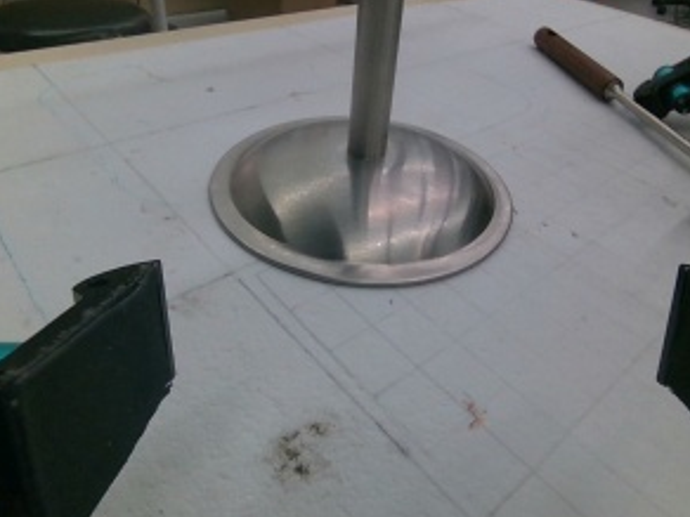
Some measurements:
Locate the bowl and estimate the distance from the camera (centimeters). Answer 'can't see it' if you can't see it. (298, 204), 23.8 centimeters
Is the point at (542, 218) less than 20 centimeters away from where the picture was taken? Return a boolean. False
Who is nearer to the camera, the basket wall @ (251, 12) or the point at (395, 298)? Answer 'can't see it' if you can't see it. can't see it
